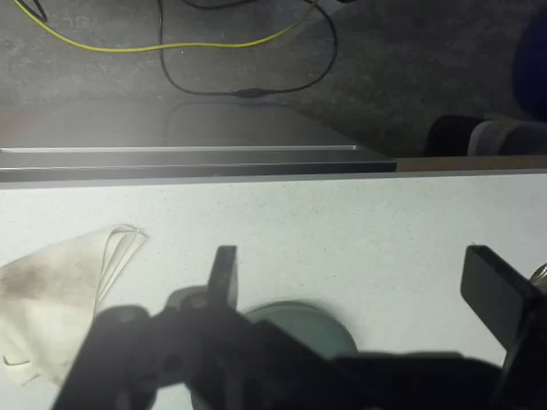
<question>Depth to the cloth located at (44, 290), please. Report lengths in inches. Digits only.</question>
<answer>19</answer>
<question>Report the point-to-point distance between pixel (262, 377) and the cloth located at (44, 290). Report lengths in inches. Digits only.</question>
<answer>19</answer>
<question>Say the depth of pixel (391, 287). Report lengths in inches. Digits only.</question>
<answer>25</answer>
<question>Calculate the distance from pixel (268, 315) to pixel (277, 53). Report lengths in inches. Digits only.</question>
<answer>39</answer>
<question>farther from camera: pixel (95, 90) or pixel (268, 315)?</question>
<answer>pixel (95, 90)</answer>
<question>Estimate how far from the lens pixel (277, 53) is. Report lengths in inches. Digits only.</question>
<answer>53</answer>
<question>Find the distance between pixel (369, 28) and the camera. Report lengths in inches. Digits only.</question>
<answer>54</answer>
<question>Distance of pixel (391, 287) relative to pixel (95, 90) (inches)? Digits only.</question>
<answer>42</answer>
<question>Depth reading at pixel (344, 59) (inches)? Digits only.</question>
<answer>55</answer>
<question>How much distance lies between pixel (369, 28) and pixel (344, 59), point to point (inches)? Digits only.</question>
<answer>5</answer>
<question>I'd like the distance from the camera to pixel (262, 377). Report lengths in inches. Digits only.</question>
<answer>3</answer>
